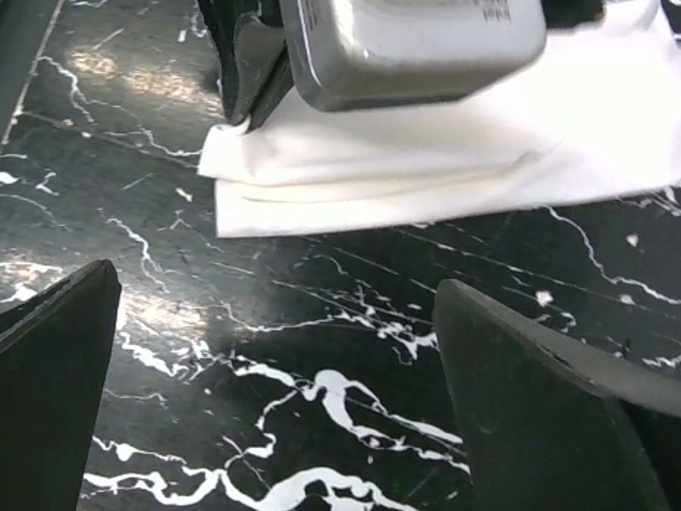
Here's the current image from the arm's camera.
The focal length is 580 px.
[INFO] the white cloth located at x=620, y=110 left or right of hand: right
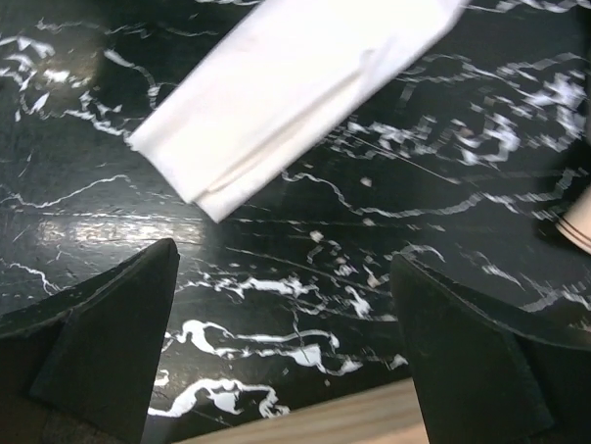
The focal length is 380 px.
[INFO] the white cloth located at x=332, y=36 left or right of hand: right
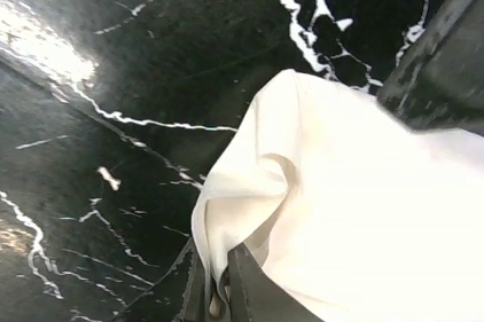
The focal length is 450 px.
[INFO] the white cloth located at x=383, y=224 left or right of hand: right
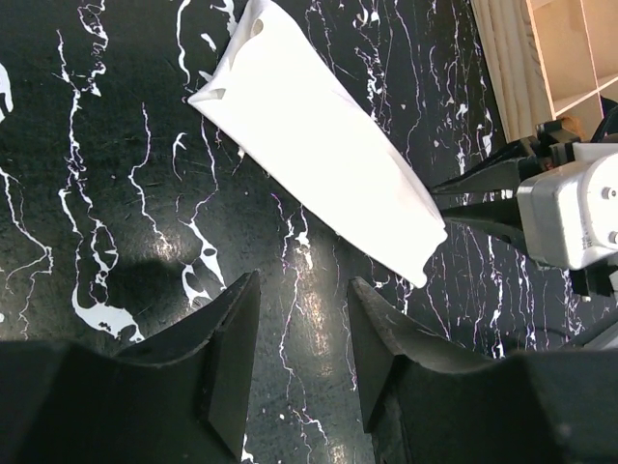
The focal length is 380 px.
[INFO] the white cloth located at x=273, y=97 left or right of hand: left
